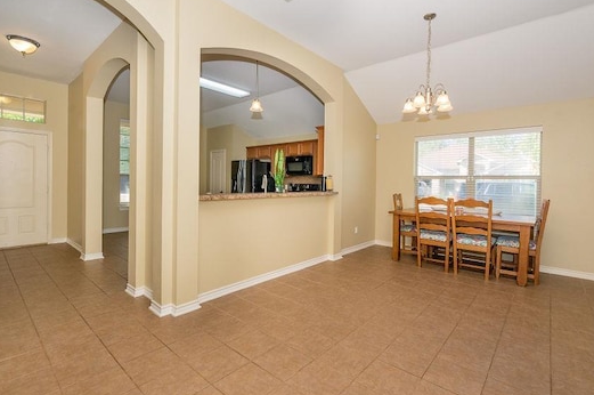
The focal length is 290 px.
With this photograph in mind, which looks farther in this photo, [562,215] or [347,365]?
[562,215]

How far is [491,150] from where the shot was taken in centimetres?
477

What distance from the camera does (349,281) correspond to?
149 inches

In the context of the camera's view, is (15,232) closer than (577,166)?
No

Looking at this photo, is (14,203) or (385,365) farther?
(14,203)

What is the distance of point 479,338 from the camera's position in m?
2.49

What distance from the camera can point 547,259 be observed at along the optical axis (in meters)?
4.35

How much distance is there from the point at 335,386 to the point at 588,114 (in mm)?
4837

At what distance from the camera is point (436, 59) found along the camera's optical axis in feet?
13.7

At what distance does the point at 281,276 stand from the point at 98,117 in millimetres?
3714

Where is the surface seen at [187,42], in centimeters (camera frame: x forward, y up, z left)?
(271, 146, 104)

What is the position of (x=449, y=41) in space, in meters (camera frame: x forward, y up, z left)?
(3.85, 2.08, -2.03)

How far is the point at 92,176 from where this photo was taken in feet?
14.7

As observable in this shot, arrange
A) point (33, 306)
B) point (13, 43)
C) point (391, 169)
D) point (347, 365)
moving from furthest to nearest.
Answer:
point (391, 169) → point (13, 43) → point (33, 306) → point (347, 365)

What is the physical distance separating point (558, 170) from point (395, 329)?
11.9 feet

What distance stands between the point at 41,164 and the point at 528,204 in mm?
8279

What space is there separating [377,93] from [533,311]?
373 centimetres

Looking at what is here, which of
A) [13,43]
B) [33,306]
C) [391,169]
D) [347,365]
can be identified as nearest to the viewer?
[347,365]

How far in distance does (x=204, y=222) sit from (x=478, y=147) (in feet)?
14.8

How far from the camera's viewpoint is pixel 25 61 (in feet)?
14.7

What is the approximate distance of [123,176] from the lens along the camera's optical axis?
722 centimetres

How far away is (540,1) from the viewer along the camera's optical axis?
9.67ft

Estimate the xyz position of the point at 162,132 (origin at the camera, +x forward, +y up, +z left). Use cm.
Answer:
(268, 60, 125)
